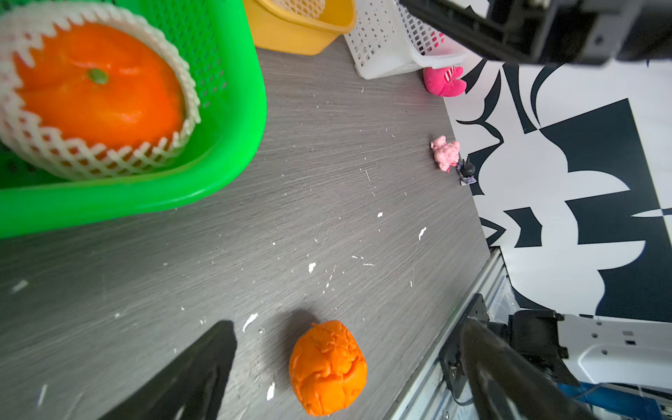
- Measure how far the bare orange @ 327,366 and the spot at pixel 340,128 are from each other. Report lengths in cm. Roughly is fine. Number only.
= 26
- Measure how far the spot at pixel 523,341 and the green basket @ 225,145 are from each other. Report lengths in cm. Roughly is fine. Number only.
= 45
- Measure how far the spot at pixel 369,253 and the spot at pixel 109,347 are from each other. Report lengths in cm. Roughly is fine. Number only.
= 25
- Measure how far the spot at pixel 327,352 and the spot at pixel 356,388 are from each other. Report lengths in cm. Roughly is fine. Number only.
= 4
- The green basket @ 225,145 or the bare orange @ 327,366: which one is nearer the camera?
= green basket
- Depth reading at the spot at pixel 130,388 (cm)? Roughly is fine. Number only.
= 15
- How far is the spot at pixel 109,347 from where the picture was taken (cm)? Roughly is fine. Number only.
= 15
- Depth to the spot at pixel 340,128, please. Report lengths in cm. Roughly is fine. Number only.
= 33
